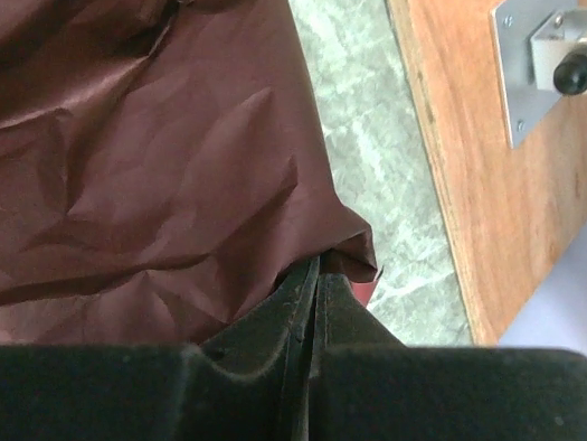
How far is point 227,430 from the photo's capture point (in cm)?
4.5

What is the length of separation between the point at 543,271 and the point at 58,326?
1.288 ft

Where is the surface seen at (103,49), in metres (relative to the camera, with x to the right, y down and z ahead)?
(-0.069, -0.062, 0.181)

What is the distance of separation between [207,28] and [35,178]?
0.084 metres

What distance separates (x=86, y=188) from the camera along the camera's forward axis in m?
0.192

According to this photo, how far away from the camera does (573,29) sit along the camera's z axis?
282 mm

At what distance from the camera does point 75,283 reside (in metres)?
0.194

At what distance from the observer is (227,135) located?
7.43 inches

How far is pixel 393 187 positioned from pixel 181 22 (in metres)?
0.147

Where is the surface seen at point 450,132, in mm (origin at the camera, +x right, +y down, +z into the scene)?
(92, -51, 275)

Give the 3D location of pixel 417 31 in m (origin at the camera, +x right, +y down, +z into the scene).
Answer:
(0.062, -0.094, 0.235)

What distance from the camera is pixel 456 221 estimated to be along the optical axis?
312 millimetres

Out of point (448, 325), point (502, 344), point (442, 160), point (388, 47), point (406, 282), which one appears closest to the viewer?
point (388, 47)

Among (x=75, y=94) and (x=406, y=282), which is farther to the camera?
(x=406, y=282)

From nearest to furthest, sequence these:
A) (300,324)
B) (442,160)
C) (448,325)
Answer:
1. (300,324)
2. (442,160)
3. (448,325)

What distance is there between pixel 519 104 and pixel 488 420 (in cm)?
32.4

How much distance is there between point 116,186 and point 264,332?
0.419ft

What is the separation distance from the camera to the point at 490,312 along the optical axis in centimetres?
38.1

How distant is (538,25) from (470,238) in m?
0.146

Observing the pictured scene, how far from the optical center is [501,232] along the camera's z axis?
0.352 meters

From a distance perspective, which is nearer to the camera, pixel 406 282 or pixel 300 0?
pixel 300 0

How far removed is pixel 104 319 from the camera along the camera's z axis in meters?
0.193

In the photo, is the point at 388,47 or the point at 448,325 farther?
the point at 448,325
